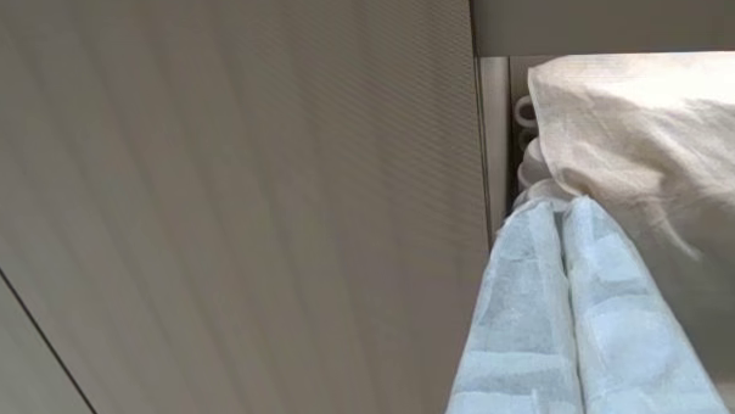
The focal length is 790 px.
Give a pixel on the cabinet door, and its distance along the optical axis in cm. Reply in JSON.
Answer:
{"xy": [139, 283], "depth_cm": 69.1}

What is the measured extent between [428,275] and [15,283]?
1.160ft

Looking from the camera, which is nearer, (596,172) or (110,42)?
(110,42)

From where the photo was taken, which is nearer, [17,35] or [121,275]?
[17,35]

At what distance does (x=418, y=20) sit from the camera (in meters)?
0.49

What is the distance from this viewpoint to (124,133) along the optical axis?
591 mm

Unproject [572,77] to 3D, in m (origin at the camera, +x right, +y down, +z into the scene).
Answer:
(0.213, -0.134, 0.805)

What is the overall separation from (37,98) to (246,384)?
318 millimetres

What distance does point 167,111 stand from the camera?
57.1 centimetres

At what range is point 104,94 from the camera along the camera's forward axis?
572 mm

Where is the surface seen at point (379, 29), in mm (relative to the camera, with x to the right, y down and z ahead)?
(10, -109, 503)

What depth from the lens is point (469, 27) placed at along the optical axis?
491 millimetres

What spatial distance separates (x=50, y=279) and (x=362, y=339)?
263mm

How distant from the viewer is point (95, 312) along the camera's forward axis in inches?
28.65

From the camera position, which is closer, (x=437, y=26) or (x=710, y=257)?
(x=437, y=26)

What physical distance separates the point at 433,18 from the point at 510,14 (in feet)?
0.16

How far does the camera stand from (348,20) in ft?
1.65

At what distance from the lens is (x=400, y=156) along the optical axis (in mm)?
562
